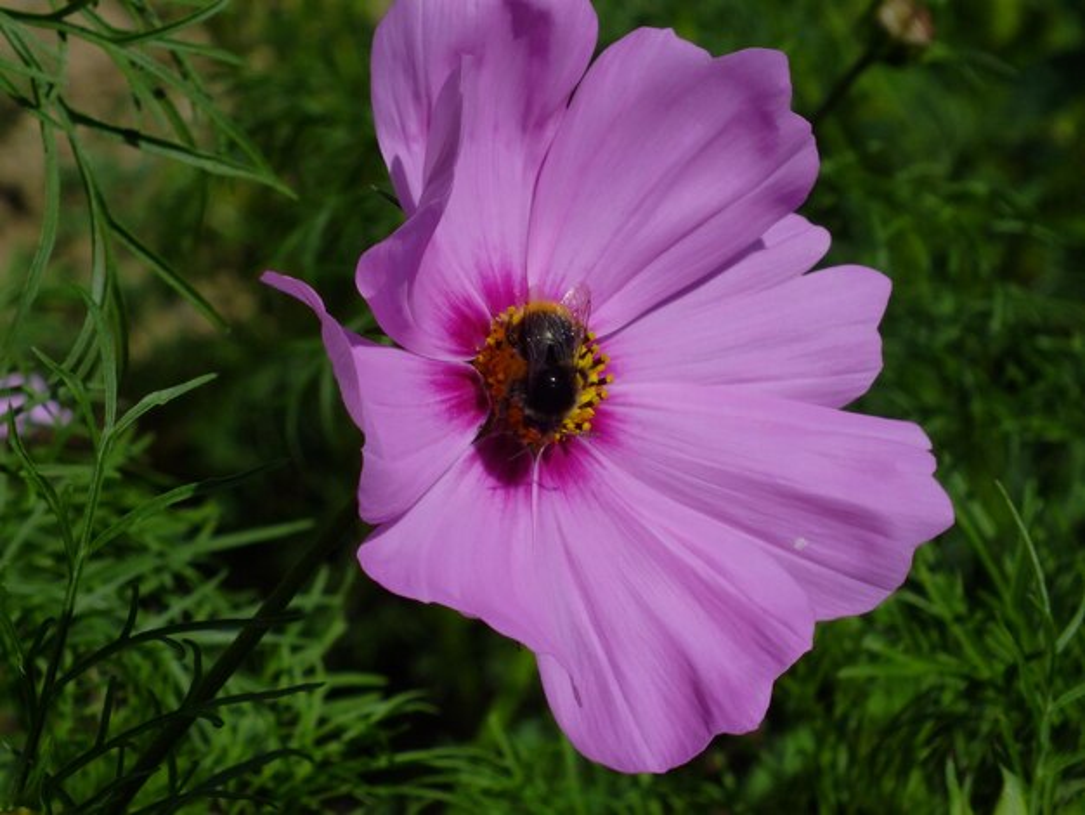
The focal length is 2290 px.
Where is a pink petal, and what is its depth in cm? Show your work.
Position in the image: (787, 482)
Edge pixels: (607, 406), (929, 538)
Size in the image = √((929 − 607)² + (538 − 406)²) = 348 px
Physical size ≈ 3.4 cm
Depth = focal length × physical size / size in the image = 2290 × 3.4 / 348 = 22.4 cm
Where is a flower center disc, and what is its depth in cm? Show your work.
Position in the image: (541, 373)
Edge pixels: (529, 302), (555, 441)
Size in the image = √((555 − 529)² + (441 − 302)²) = 141 px
Physical size ≈ 1.4 cm
Depth = focal length × physical size / size in the image = 2290 × 1.4 / 141 = 22.7 cm
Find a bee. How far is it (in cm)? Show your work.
Position in the image: (552, 358)
Edge pixels: (541, 432), (571, 290)
Size in the image = √((571 − 541)² + (432 − 290)²) = 145 px
Physical size ≈ 1.5 cm
Depth = focal length × physical size / size in the image = 2290 × 1.5 / 145 = 23.7 cm
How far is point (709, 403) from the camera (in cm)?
23.6
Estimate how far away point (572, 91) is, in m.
0.23
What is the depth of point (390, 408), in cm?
21.0
